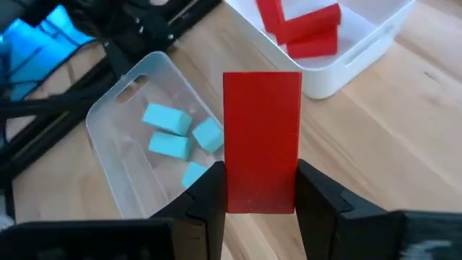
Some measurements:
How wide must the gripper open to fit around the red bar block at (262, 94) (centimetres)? ~2.9 centimetres
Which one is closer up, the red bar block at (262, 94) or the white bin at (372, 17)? the red bar block
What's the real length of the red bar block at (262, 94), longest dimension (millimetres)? ~58 millimetres
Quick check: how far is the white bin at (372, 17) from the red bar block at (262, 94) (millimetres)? ~303 millimetres
